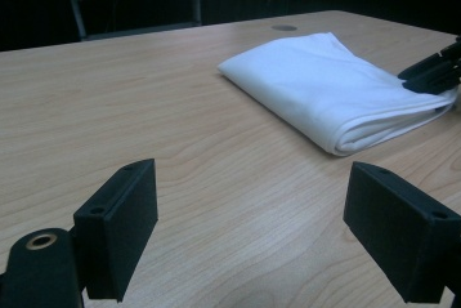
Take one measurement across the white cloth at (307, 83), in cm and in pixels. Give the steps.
Physical size: about 18.5 cm
Edges: (240, 54), (412, 128)
Size in the image = sqrt((412 - 240)^2 + (128 - 54)^2) = 187 px
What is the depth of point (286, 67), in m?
0.286
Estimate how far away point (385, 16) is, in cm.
70.3
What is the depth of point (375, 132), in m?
0.218
